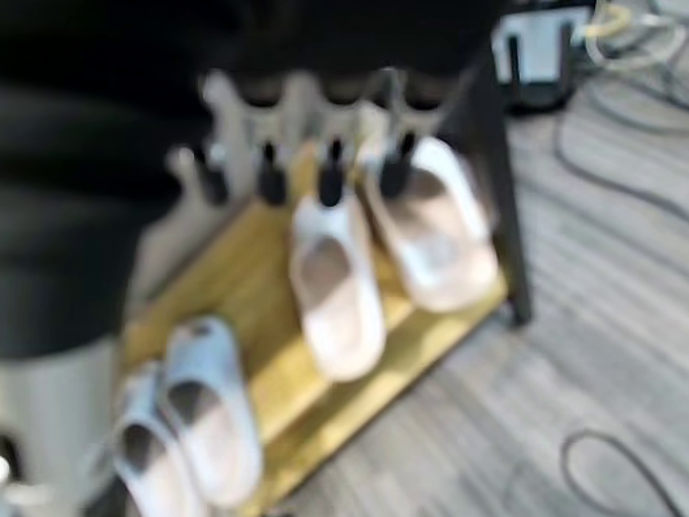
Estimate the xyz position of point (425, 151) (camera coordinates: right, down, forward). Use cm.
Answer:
(9.1, -12.2, 48.6)

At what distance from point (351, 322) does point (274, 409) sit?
0.458 feet

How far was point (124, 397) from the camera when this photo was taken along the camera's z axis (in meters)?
0.508

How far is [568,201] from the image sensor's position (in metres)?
0.791

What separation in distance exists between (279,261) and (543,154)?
0.597 meters

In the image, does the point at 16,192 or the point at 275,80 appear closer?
the point at 16,192

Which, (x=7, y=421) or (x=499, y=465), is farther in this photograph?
(x=499, y=465)

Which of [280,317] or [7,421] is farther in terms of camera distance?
[280,317]

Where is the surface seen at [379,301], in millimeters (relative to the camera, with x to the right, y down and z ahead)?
(40, 49, 468)

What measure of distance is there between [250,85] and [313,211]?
40.9cm

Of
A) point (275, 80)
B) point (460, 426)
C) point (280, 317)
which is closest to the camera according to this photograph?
point (275, 80)

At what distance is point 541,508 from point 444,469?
5.31 inches

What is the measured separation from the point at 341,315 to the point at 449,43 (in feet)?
1.240

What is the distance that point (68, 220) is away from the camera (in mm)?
72

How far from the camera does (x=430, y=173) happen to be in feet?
1.586

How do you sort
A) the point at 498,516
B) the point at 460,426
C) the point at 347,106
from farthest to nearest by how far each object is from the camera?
the point at 460,426, the point at 498,516, the point at 347,106

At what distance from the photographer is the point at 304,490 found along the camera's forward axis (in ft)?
2.339

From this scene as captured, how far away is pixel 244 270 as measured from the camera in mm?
581

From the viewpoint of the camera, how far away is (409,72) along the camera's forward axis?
96 millimetres

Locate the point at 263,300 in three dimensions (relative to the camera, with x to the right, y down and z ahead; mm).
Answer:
(-112, 58, 560)

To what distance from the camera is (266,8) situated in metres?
0.068

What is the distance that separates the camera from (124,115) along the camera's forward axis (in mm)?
66

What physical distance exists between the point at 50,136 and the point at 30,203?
14mm
